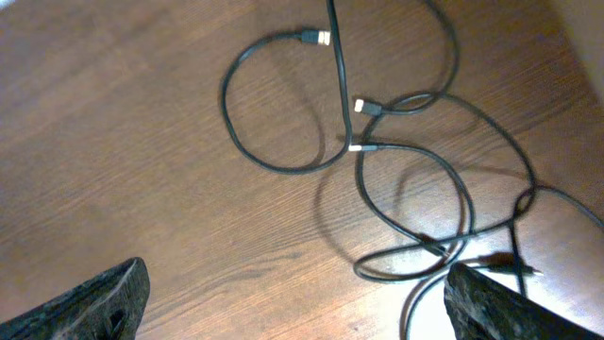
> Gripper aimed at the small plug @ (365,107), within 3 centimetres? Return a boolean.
False
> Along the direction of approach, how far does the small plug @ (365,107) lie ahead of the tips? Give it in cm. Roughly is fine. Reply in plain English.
Estimated 27 centimetres.
